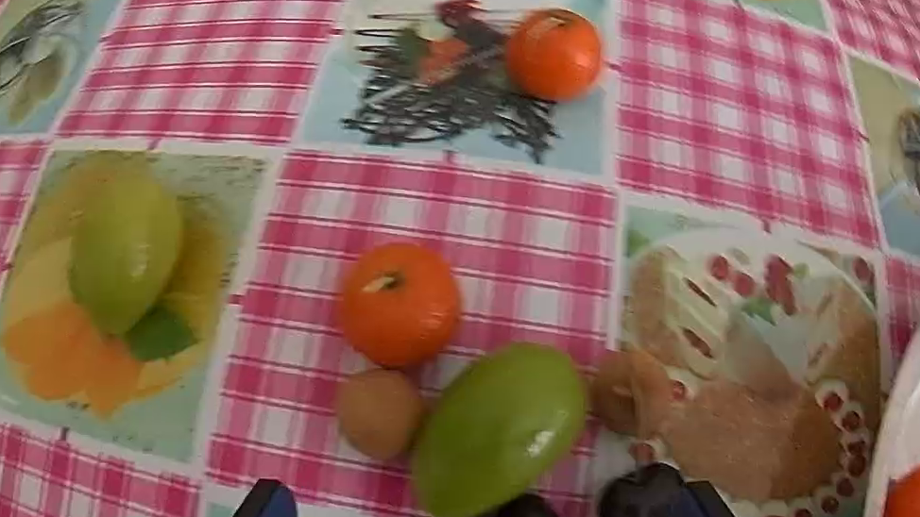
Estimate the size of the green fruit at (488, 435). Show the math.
Physical span: about 5.5 cm
Opposite edges: (419, 499), (571, 360)
Span in the image = sqrt((571 - 419)^2 + (499 - 360)^2) = 206 px
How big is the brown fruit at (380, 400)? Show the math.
Physical span: about 2.5 cm
Opposite edges: (380, 369), (380, 459)
Span in the image = 459 - 369 = 90 px
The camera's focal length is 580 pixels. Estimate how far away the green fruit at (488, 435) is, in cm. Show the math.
Depth = focal length * physical span / span in the image = 580 * 5.5 / 206 = 15.5 cm
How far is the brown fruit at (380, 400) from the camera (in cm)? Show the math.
Depth = focal length * physical span / span in the image = 580 * 2.5 / 90 = 16.1 cm
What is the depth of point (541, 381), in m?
0.149
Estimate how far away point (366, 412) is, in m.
0.156
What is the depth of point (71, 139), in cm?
19.9
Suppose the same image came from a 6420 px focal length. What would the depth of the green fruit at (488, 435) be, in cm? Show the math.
Depth = focal length * physical span / span in the image = 6420 * 5.5 / 206 = 171.4 cm
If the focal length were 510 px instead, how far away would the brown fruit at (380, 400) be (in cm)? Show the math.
Depth = focal length * physical span / span in the image = 510 * 2.5 / 90 = 14.2 cm
